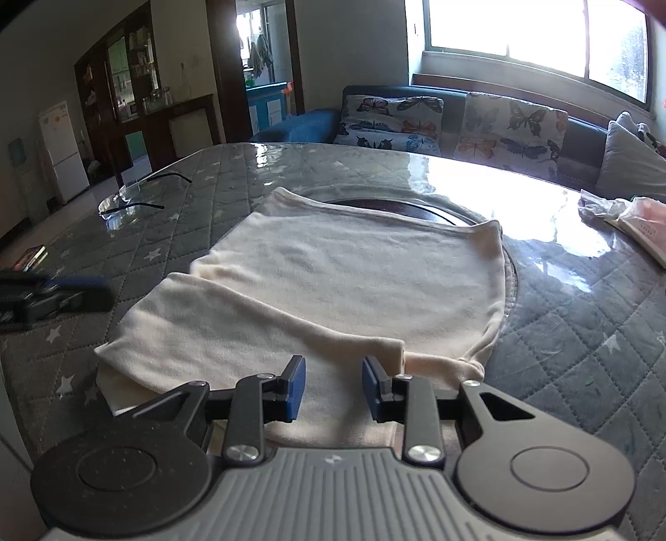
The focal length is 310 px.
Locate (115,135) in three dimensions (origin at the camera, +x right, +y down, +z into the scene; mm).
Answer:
(-2194, -1546, 2251)

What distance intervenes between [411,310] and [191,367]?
0.544 ft

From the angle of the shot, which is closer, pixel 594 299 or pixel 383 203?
pixel 594 299

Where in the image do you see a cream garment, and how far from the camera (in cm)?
(341,286), 25.9 cm

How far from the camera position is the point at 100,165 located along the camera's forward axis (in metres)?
3.272

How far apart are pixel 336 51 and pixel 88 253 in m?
2.032

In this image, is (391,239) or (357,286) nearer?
(357,286)

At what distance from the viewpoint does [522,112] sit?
1.236 meters

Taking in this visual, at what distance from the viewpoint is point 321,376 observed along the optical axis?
18.1 cm

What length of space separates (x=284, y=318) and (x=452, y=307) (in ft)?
0.425

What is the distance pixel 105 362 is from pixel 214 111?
111.11 inches

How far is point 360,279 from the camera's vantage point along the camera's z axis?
26.6 centimetres

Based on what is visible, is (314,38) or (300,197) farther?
(314,38)

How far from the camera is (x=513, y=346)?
0.196 m

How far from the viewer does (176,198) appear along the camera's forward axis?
0.457 m

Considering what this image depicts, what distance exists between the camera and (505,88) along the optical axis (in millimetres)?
1519

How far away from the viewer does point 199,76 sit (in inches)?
82.54

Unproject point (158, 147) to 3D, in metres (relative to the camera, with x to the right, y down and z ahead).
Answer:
(-1.808, -1.470, 2.588)

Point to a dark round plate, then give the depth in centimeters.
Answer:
[400,208], 36.5 centimeters
